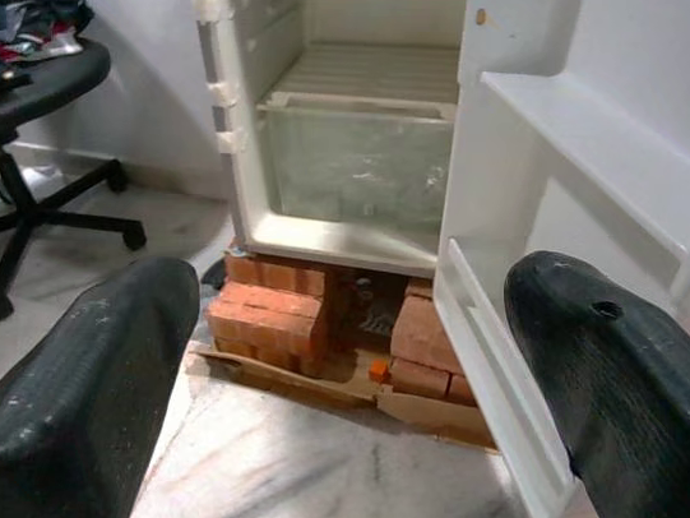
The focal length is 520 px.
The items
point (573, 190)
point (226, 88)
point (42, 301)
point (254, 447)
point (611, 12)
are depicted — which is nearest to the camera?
point (611, 12)

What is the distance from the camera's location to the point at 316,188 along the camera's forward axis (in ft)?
3.095

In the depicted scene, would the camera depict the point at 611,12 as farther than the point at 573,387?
Yes

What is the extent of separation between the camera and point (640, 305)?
0.245 feet

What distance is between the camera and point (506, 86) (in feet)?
1.702

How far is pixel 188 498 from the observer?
0.832m

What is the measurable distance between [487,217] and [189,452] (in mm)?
640

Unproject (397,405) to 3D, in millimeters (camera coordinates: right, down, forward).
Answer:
(89, 253, 902)

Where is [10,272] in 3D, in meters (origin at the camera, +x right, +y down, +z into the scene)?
(-0.781, 0.032, 1.170)

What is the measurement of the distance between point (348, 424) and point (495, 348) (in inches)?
16.16

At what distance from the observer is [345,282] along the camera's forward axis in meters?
1.067

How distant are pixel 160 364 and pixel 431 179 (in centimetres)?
82.8

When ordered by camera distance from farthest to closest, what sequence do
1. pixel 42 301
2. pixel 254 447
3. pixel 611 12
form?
pixel 42 301
pixel 254 447
pixel 611 12

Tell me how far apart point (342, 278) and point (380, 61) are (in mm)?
415

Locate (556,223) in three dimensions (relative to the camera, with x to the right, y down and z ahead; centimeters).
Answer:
(22.8, -3.8, 57.1)

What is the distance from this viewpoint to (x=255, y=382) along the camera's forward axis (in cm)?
99.9

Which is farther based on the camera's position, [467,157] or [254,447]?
[254,447]

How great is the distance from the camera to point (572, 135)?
1.436ft

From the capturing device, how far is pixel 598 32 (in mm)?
465

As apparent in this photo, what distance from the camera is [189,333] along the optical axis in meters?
0.099

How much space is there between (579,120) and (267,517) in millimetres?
716

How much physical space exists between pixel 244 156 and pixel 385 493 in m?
0.595

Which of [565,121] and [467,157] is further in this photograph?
[467,157]
